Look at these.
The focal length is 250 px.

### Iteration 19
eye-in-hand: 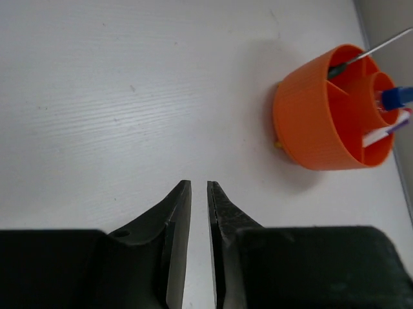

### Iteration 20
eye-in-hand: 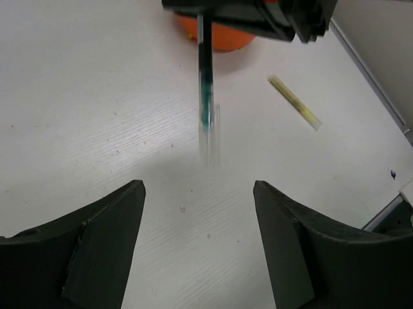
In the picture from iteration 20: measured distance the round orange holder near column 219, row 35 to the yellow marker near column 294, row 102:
0.167 metres
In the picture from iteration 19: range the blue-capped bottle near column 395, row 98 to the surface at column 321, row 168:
0.109 metres
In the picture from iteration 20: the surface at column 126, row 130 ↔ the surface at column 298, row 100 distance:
0.288 metres
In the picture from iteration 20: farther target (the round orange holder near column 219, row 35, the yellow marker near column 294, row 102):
the yellow marker
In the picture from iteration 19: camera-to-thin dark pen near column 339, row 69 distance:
0.284 metres
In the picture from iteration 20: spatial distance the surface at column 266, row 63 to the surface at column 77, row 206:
0.365 metres
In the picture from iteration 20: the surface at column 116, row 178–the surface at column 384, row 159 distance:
0.457 metres
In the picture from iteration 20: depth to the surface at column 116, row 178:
0.295 metres
